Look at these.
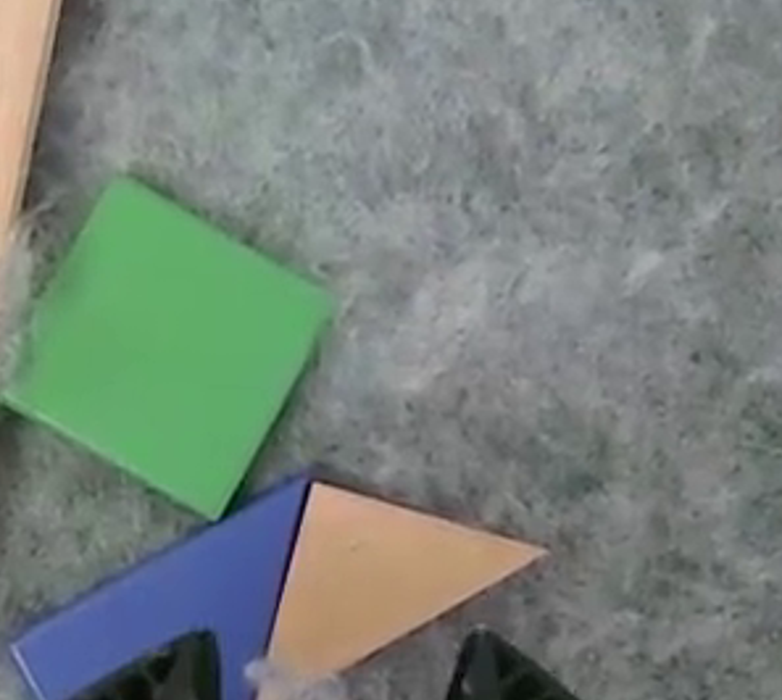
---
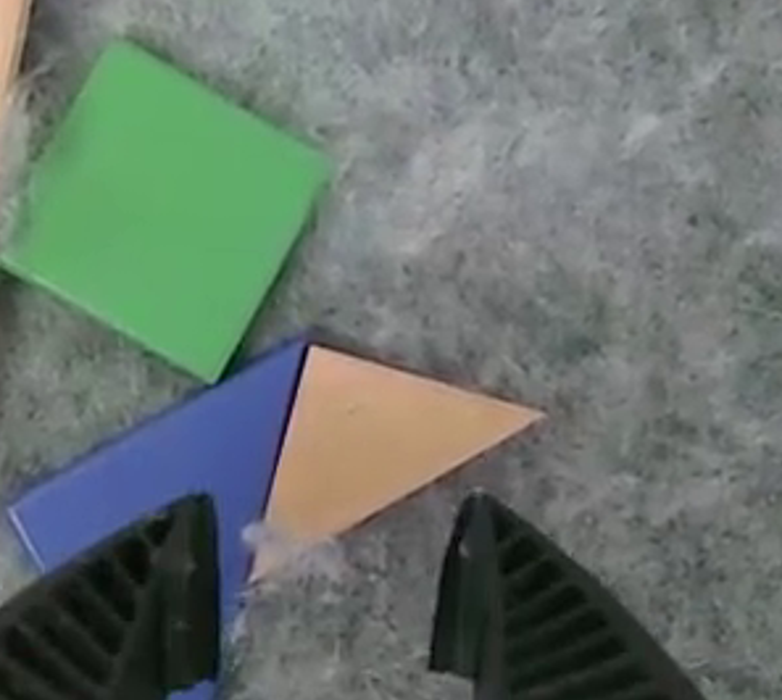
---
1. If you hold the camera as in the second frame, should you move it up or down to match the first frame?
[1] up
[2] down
1
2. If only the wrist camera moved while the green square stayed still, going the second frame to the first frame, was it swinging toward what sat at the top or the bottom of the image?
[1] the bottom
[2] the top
2
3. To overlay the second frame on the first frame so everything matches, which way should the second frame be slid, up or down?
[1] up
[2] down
2
